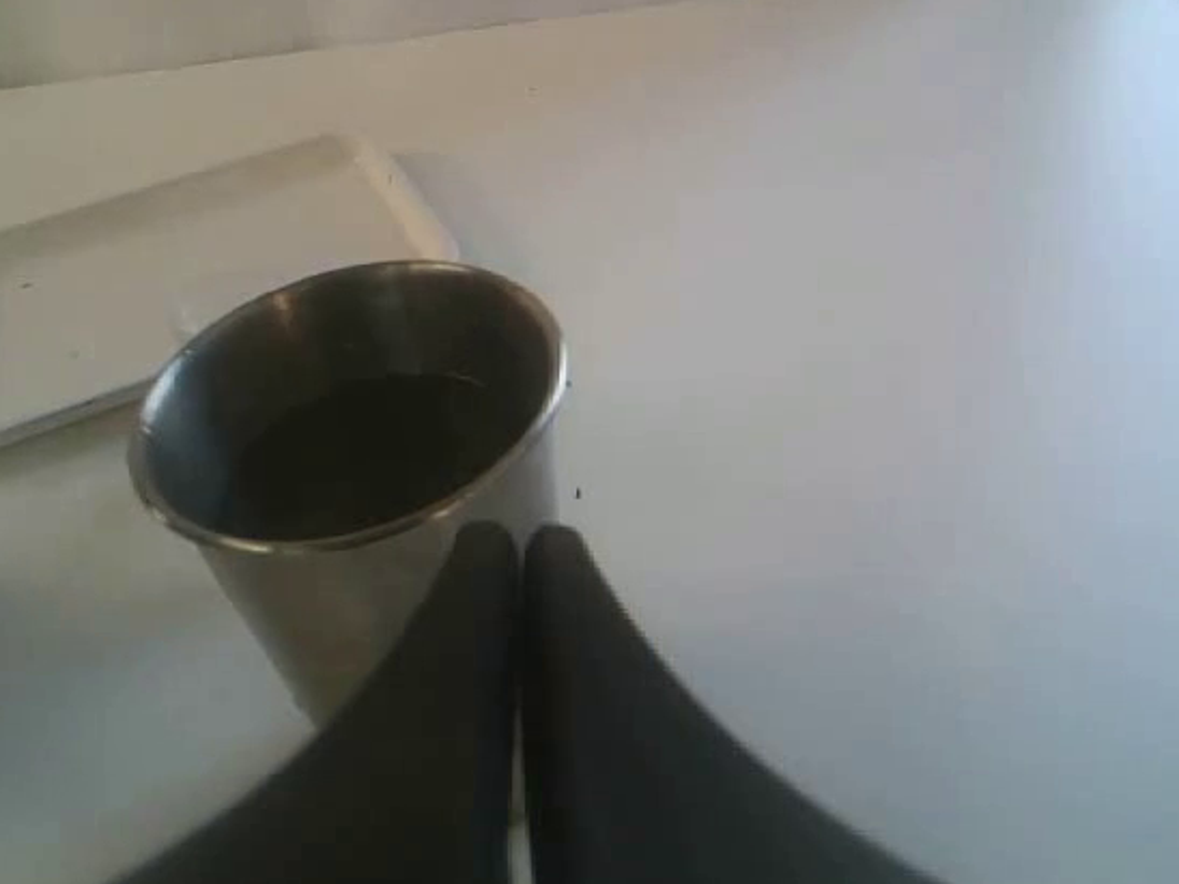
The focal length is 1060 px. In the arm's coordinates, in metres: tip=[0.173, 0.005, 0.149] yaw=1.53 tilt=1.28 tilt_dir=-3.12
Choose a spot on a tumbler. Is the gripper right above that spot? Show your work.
Tumbler: pixel (360, 439)
Where the gripper would land: below the image
Offset right in the image ≈ -0.050 m
Offset up in the image ≈ 0.120 m
Image right, in the arm's axes = (cos(yaw), sin(yaw)) = (cos(1.53), sin(1.53)) = (0.041, 0.999)
Image up, in the arm's axes = (-sin(yaw), cos(yaw)) = (-0.999, 0.041)
Move = offset right × image right + offset up × image up = -0.050 × (0.041, 0.999) + 0.120 × (-0.999, 0.041) = (-0.122, -0.045) m
Target = tip + move = (0.173, 0.005) + (-0.122, -0.045) = (0.051, -0.040) m
Distance to move = √((-0.122)² + (-0.045)²) = 0.130 m
Lined up (within 0.02 m)? 0.130 ≥ 0.02, so no
